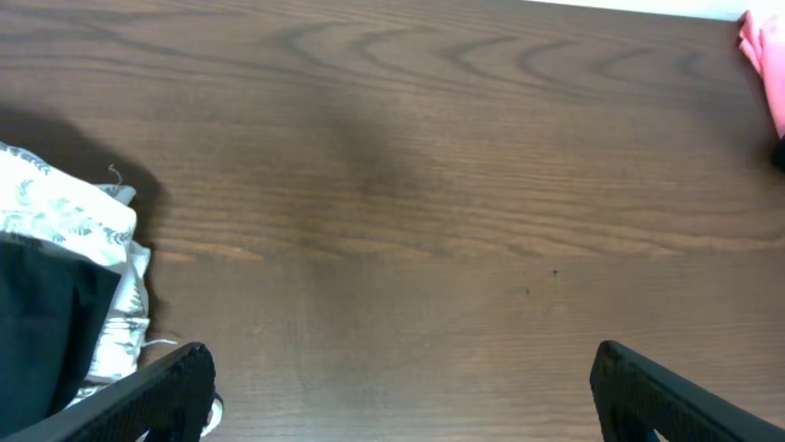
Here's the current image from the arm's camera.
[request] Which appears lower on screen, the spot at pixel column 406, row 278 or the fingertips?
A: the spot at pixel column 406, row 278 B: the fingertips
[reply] B
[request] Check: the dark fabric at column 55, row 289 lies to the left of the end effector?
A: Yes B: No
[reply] A
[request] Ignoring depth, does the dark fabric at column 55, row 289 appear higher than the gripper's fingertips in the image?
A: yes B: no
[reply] A
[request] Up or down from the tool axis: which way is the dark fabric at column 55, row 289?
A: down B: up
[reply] A
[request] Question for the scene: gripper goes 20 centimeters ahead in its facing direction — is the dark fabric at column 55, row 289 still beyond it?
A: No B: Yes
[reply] A
